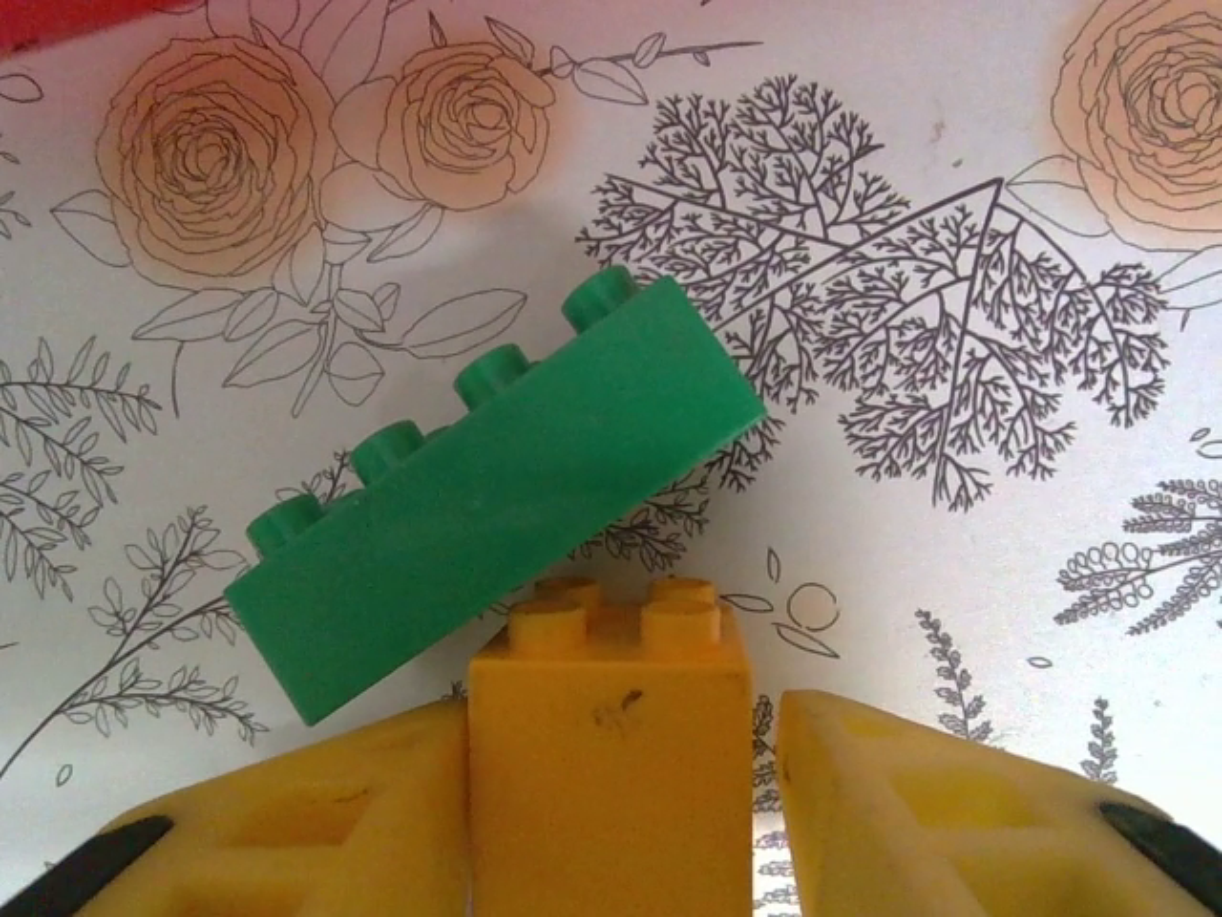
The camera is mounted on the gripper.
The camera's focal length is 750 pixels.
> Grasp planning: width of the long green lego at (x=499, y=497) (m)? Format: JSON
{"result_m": 0.019}
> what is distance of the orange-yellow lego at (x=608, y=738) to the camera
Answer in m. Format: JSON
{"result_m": 0.083}
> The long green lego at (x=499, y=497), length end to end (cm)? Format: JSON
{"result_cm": 6.3}
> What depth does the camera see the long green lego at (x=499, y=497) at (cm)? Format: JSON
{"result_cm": 8.2}
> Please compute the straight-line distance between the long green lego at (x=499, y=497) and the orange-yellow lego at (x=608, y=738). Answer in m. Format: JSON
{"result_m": 0.030}
